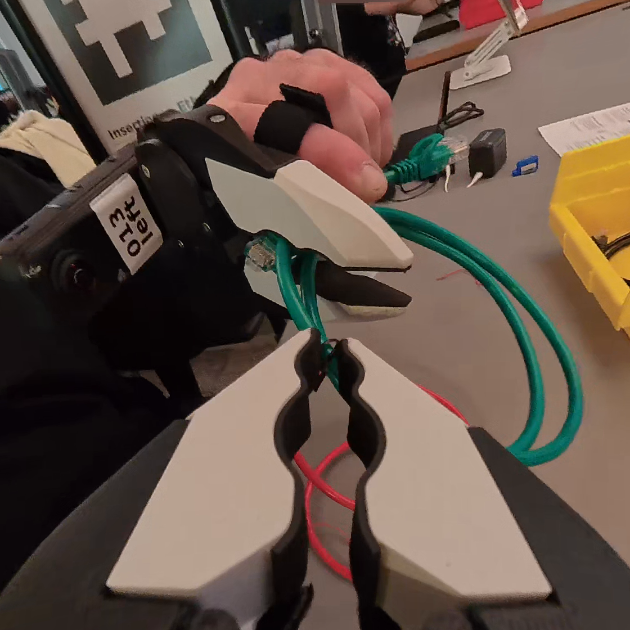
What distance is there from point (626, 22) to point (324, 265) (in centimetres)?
167.4

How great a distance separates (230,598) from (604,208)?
57.9cm

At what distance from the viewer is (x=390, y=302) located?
169mm

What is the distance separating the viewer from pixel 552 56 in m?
1.358

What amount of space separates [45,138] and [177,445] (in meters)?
1.693

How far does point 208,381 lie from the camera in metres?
0.991

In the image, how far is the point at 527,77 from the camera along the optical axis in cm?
127.8

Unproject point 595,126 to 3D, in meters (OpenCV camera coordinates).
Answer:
(0.522, -0.337, 0.889)

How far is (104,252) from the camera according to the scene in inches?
8.76

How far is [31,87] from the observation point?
2.090 meters

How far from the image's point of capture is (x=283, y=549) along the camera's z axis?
6.5 cm

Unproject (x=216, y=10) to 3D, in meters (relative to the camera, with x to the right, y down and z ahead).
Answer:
(-0.105, -0.318, 0.550)

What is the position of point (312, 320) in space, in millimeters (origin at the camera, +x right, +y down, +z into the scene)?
(-1, 4, 156)

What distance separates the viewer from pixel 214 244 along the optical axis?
227mm

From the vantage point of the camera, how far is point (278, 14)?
3.547 meters
